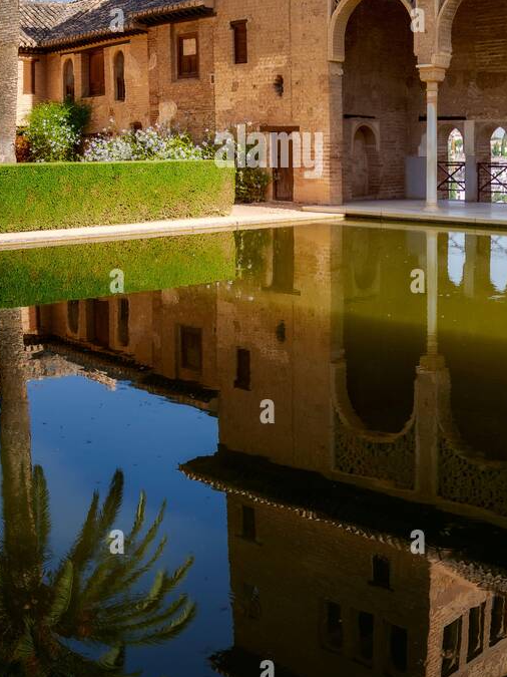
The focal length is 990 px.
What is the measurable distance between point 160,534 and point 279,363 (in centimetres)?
293

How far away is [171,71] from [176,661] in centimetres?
2181

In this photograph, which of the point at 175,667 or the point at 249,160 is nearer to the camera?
the point at 175,667

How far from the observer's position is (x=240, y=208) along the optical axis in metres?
20.6

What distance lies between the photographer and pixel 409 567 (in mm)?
3830

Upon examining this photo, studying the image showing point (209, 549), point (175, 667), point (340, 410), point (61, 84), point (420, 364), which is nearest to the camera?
point (175, 667)

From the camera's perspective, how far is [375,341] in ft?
25.3

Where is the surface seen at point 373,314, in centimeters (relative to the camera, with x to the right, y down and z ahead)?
(107, -22, 889)

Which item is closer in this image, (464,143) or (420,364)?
(420,364)

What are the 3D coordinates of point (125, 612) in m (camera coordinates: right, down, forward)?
(-0.43, 0.92, 3.55)

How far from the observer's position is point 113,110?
85.8 ft

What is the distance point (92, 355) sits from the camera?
7341 mm

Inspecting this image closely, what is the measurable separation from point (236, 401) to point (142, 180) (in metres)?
11.6

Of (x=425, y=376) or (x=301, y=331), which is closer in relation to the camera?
(x=425, y=376)

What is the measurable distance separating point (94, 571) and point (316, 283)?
7169 millimetres

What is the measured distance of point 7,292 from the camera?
10.1 m

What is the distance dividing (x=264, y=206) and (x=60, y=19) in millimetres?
12971

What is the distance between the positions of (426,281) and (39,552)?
7.49 m

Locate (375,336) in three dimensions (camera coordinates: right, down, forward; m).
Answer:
(0.96, -0.02, 7.90)

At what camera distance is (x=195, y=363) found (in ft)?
23.2

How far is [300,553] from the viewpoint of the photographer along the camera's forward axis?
3979mm

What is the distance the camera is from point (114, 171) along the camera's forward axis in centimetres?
1663

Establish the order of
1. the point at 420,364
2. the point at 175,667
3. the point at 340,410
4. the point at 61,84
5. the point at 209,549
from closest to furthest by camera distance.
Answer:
the point at 175,667
the point at 209,549
the point at 340,410
the point at 420,364
the point at 61,84
